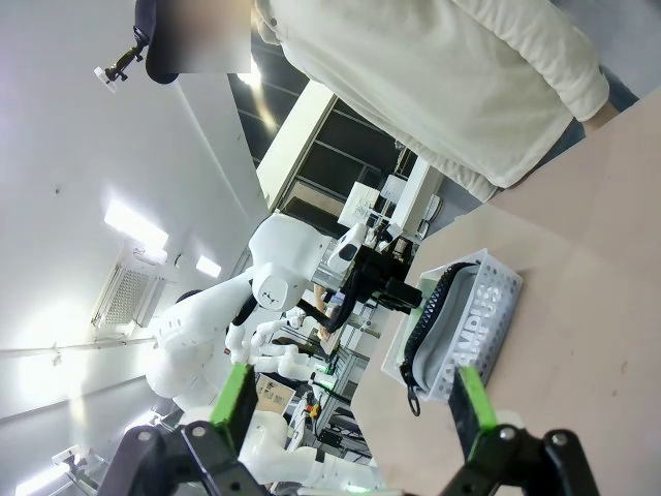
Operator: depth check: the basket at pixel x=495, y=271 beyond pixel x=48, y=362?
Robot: no
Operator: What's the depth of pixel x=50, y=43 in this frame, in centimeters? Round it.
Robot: 152cm
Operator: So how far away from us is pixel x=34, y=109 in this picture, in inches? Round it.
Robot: 66in
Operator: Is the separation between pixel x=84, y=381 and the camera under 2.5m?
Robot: no
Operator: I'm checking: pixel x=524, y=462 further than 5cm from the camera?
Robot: yes
